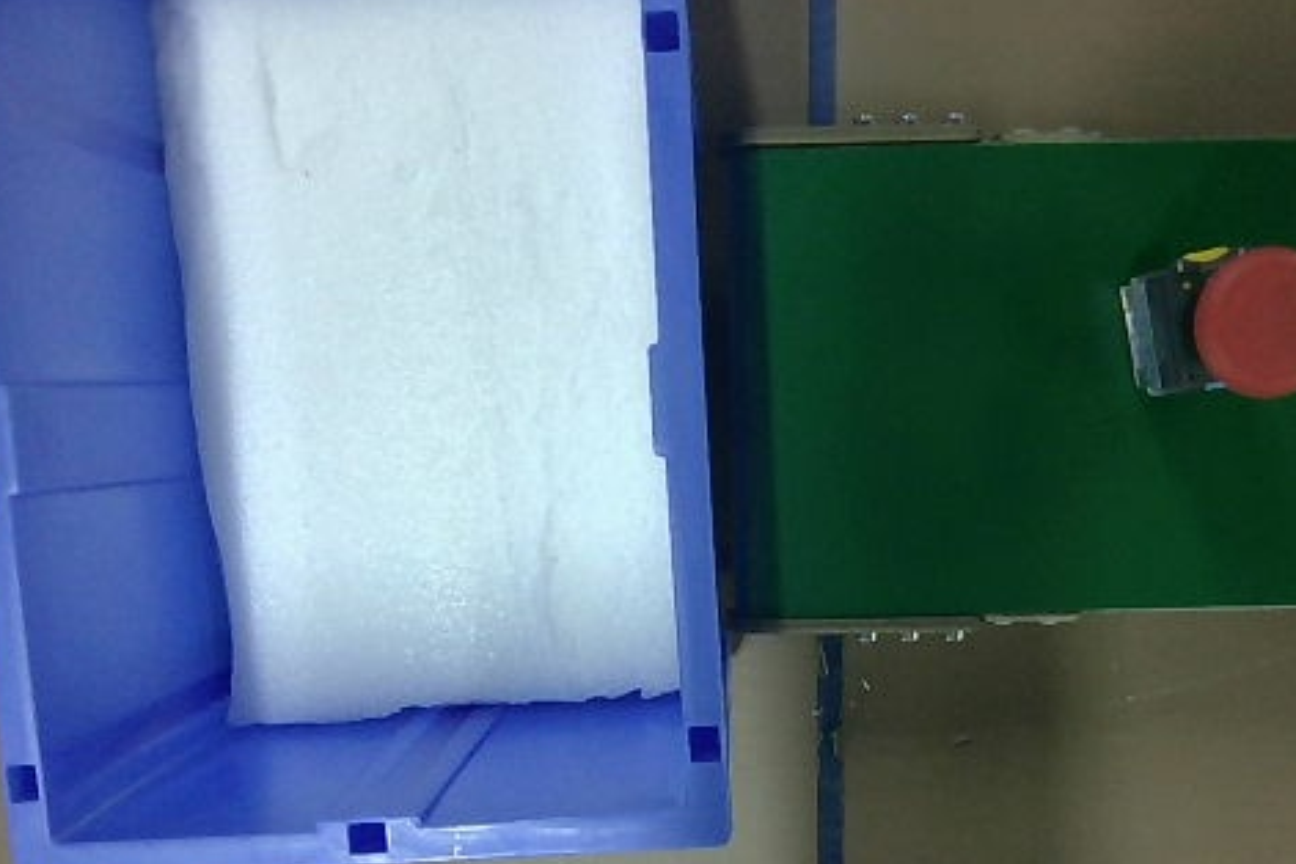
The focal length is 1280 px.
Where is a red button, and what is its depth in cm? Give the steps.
Location: (1272, 315)
Opposite edges: (1269, 249), (1269, 397)
Size in pixels = 397 - 249 = 148 px
True size ≈ 3.8 cm
Distance from the camera = focal length · true size / size in pixels = 1280 · 3.8 / 148 = 32.9 cm
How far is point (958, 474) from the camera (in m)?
0.390
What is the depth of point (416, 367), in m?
0.420
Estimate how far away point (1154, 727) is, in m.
0.473
